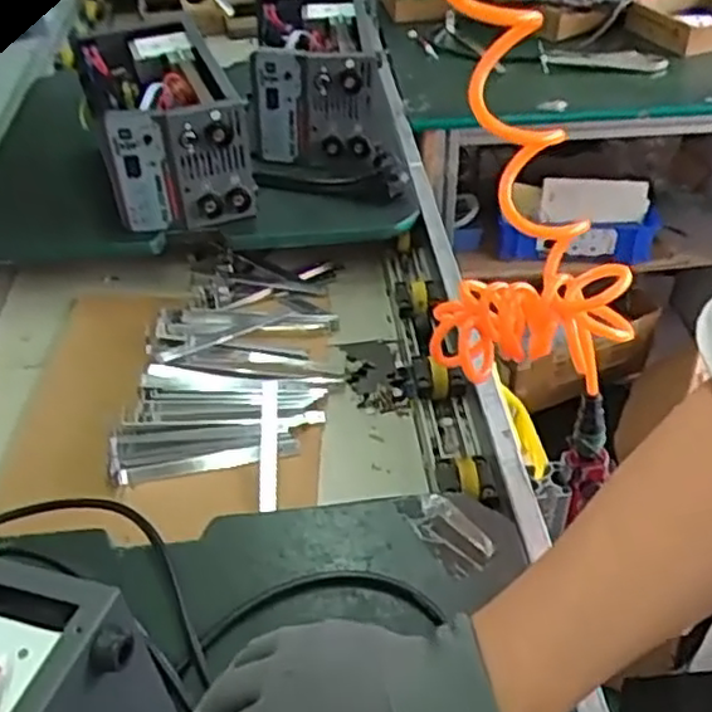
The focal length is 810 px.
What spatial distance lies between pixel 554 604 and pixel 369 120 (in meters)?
0.893

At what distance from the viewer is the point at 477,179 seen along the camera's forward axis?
1659 millimetres

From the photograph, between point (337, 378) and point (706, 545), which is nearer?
point (706, 545)

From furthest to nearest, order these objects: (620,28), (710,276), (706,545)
(710,276)
(620,28)
(706,545)

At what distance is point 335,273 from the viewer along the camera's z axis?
1085 millimetres

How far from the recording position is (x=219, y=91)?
95.9cm

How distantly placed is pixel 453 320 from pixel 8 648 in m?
0.390

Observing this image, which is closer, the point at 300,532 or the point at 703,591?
the point at 703,591

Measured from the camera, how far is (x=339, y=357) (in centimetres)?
95.5

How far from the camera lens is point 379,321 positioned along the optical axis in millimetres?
1006

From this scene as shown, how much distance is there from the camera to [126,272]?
3.544 ft

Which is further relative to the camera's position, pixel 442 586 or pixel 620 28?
pixel 620 28

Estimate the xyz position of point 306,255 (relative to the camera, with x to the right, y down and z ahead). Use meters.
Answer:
(-0.064, -0.130, 1.056)

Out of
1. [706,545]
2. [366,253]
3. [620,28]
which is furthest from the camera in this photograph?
[620,28]

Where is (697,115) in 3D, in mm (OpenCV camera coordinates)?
(569, -401, 1351)

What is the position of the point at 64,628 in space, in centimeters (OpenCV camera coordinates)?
(-15.5, 14.5, 43.5)

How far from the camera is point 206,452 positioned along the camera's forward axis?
0.844m

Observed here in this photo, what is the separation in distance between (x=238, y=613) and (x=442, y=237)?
592mm

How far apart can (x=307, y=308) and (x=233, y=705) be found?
70.6cm

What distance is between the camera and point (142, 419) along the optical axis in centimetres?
85.3

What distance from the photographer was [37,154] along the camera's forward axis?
107.6 cm

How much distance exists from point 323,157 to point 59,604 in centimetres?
81.4

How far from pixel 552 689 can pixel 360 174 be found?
0.849 metres
